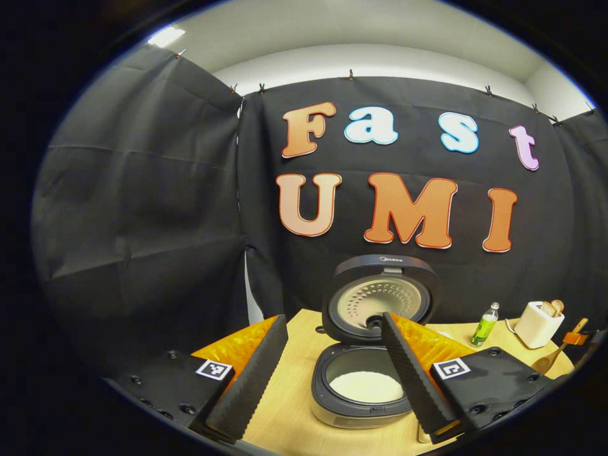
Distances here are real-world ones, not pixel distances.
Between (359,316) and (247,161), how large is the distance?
3.286ft

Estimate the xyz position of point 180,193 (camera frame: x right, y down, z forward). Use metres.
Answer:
(-0.518, -0.162, 0.722)

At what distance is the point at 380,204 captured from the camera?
76.5cm

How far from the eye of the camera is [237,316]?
3.307 feet

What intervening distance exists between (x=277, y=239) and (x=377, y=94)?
3.296 feet

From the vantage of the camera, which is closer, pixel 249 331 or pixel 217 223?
pixel 249 331

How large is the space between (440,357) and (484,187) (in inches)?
35.05

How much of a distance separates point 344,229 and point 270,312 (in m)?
0.734

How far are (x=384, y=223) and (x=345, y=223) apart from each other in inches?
6.56

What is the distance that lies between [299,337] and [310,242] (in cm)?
47.6

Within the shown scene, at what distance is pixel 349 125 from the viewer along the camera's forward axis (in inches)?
31.58

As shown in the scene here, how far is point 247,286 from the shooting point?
1098 millimetres

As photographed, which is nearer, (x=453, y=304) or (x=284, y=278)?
(x=453, y=304)

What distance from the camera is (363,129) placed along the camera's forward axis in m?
0.780

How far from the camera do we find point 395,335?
0.102 m

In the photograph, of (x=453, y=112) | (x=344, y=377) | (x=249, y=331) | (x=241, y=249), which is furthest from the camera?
(x=241, y=249)

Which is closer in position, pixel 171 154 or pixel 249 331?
pixel 249 331

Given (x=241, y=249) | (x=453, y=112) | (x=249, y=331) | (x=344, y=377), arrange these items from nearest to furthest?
(x=249, y=331)
(x=344, y=377)
(x=453, y=112)
(x=241, y=249)

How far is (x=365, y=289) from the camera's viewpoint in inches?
13.45

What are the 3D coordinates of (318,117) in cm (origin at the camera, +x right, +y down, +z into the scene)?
(5.4, -61.4, 85.6)

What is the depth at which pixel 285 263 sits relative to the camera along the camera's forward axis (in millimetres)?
1059

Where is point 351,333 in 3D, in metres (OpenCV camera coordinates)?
(0.096, 0.262, 0.379)

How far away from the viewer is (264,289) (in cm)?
110.5
